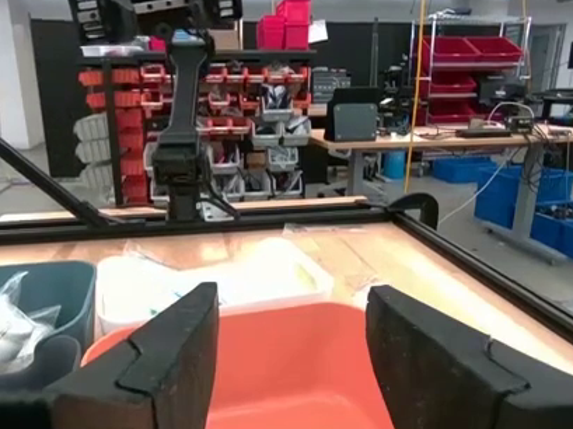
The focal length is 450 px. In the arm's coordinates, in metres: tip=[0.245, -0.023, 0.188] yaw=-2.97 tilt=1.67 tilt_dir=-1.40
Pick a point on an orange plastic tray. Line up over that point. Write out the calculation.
Orange plastic tray: pixel (297, 418)
Spot straight below the gripper: below the image
Error right in the image ≈ 0.027 m
Error up in the image ≈ 0.210 m
Image right, in the arm's axes = (cos(yaw), sin(yaw)) = (cos(-2.97), sin(-2.97)) = (-0.985, -0.171)
Image up, in the arm's axes = (-sin(yaw), cos(yaw)) = (0.171, -0.985)
Move = error right × image right + error up × image up = 0.027 × (-0.985, -0.171) + 0.210 × (0.171, -0.985) = (0.009, -0.211) m
New position = tip + move = (0.245, -0.023) + (0.009, -0.211) = (0.254, -0.234) m
Length of the move = √(0.009² + (-0.211)²) = 0.211 m
Lined up before the move (within 0.02 m)? 0.211 ≥ 0.02, so no
